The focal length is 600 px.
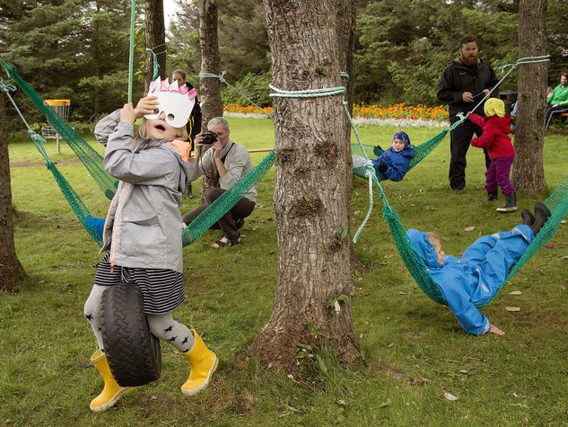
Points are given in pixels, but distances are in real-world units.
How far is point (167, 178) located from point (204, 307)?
1529 millimetres

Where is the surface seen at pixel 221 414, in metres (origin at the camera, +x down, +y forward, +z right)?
(0.82, 2.48, -0.26)

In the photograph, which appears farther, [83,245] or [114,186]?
[83,245]

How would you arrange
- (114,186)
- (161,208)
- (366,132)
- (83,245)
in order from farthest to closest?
(366,132) → (83,245) → (114,186) → (161,208)

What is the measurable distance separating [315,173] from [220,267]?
2243mm

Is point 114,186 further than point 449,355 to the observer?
Yes

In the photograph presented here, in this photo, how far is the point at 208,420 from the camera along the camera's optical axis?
244 centimetres

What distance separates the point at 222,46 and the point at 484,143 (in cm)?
1876

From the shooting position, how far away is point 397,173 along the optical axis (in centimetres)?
517

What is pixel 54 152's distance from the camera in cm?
1325

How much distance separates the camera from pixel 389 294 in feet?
12.8

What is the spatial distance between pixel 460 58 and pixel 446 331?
12.4 feet

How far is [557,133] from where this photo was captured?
11.0 meters

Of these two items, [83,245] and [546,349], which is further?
[83,245]

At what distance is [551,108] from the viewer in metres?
10.8

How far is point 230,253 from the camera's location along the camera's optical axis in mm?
4962

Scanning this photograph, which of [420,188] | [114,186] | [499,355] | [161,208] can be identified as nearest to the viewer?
[161,208]

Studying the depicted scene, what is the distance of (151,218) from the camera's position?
2.41 m

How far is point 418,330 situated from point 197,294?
1.53m

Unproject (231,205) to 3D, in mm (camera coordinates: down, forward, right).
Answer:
(-48, 3592, -314)

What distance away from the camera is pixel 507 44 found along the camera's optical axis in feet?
42.5

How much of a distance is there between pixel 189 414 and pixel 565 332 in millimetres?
2013

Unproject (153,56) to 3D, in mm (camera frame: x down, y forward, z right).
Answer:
(-1543, 5965, -1278)
